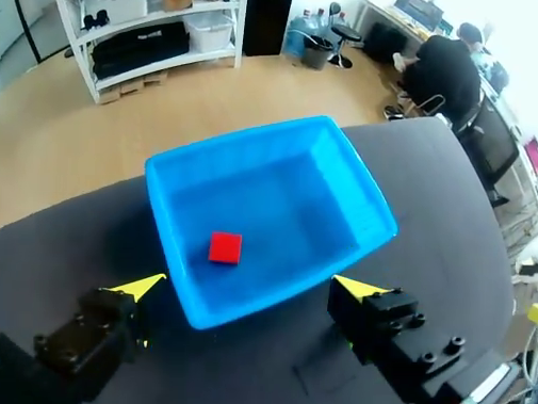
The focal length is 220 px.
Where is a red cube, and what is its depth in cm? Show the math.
Location: (225, 247)
Edge pixels: (210, 246), (241, 249)
Span in the image = √((241 − 210)² + (249 − 246)²) = 31 px
Actual span ≈ 3.0 cm
Depth = focal length × actual span / span in the image = 220 × 3.0 / 31 = 21.3 cm
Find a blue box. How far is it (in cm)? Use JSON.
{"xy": [365, 195], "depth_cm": 23.4}
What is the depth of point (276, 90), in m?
1.455
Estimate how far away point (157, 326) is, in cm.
20.4
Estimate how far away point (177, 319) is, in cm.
21.1
